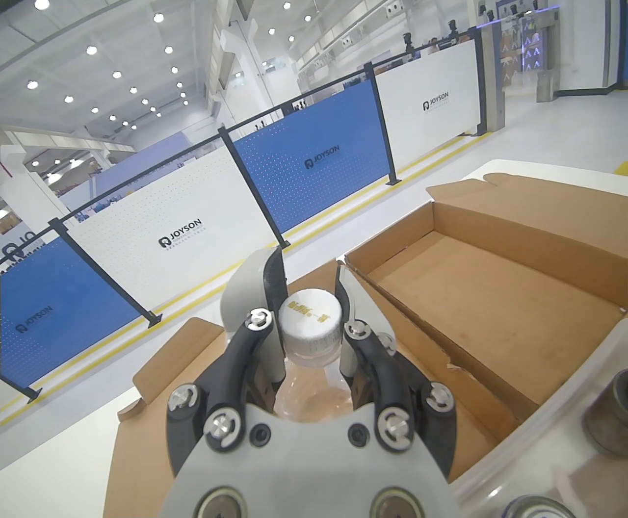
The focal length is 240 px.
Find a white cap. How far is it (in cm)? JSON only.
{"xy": [310, 318], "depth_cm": 11.4}
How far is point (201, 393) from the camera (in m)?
0.074
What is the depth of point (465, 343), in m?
0.292
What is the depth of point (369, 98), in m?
2.153
